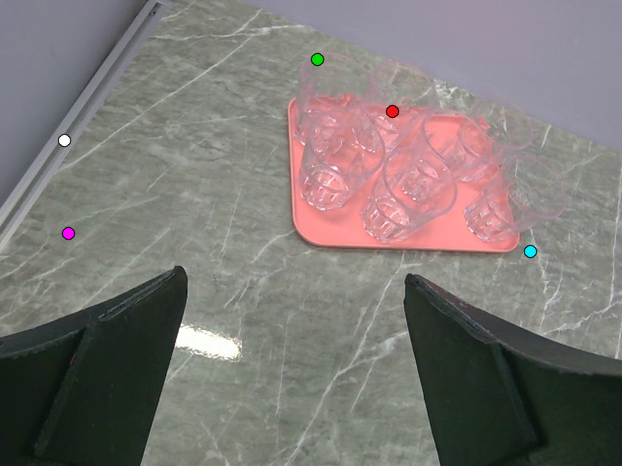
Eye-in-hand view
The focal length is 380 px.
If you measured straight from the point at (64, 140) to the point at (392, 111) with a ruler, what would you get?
419 mm
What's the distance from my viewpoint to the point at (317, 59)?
557 mm
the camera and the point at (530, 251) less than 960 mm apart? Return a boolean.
true
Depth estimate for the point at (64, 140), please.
423 mm
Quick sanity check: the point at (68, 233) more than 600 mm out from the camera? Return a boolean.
false
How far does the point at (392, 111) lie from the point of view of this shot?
545 mm
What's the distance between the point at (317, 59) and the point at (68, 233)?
403 mm
